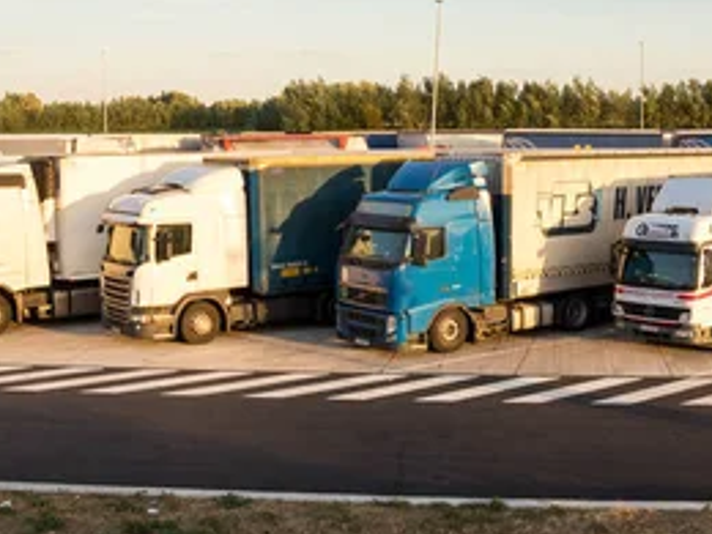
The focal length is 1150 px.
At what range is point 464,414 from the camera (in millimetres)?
17145

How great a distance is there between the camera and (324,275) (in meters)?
25.1

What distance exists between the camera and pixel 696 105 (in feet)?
251

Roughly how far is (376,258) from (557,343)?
4.17 metres

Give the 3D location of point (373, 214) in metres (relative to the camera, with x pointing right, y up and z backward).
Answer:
(0.35, 1.00, -21.94)

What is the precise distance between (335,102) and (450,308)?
59.2 meters

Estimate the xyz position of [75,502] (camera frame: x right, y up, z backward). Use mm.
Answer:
(-3017, -2543, -12944)

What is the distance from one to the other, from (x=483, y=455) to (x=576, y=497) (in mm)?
2090

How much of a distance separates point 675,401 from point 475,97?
6271 cm

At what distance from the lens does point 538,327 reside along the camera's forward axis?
935 inches

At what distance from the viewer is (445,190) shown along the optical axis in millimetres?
21812

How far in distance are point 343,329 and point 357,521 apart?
34.6ft

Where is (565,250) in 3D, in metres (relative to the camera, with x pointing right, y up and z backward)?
(4.30, 0.33, -23.33)

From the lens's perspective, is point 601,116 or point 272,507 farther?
point 601,116

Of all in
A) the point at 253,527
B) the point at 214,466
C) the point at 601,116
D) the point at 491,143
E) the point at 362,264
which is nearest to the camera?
the point at 253,527

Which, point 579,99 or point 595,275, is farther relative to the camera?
point 579,99

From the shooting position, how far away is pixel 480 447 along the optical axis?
15.2 metres

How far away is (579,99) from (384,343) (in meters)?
58.8

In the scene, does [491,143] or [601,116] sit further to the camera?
[601,116]

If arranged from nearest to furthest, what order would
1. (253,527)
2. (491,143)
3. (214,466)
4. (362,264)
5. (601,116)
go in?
(253,527) → (214,466) → (362,264) → (491,143) → (601,116)

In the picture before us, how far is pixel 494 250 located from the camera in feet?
73.9

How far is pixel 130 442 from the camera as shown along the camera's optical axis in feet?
52.7

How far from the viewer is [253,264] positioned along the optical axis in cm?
2446
